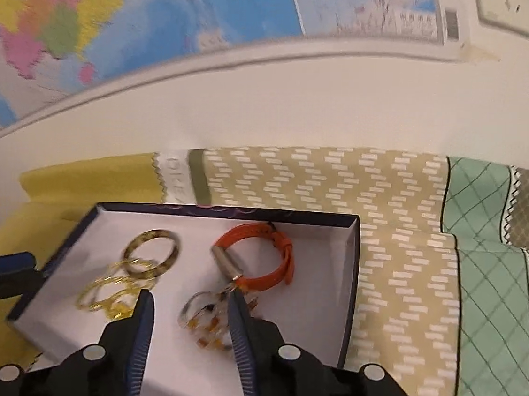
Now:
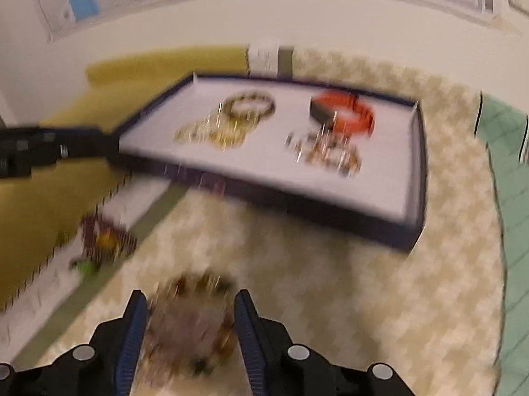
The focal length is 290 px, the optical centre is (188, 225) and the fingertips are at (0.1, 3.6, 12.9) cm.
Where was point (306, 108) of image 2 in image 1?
[209, 255]
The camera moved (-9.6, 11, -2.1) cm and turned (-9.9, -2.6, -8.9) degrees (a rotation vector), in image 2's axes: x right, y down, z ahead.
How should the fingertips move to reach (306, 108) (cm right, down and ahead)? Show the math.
Match in image 1: (209, 255)
Lens distortion: too large to triangulate
Depth: about 28.4 cm
Right of the camera: about 13.1 cm
Down from the camera: about -13.0 cm
Offset = (right, down, depth) - fingertips = (13.1, -13.0, 28.4) - (0.1, 3.6, 12.9) = (13.0, -16.6, 15.5) cm
Is that point where the fingertips would close? no
